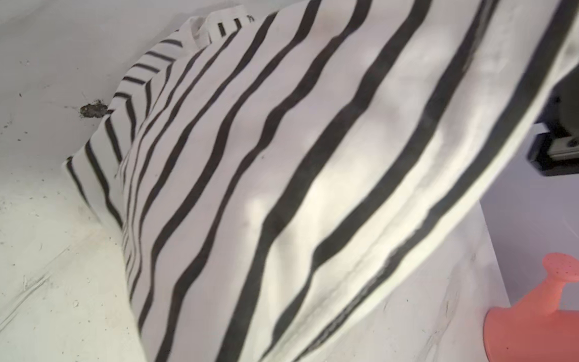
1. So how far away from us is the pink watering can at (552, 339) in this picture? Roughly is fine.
The pink watering can at (552, 339) is at a depth of 50 centimetres.
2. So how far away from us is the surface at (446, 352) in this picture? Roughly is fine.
The surface at (446, 352) is at a depth of 50 centimetres.
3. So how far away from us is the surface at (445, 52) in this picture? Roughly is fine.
The surface at (445, 52) is at a depth of 9 centimetres.
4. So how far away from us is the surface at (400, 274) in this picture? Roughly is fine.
The surface at (400, 274) is at a depth of 10 centimetres.
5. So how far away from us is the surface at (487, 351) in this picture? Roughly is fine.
The surface at (487, 351) is at a depth of 55 centimetres.
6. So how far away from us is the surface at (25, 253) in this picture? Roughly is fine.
The surface at (25, 253) is at a depth of 21 centimetres.
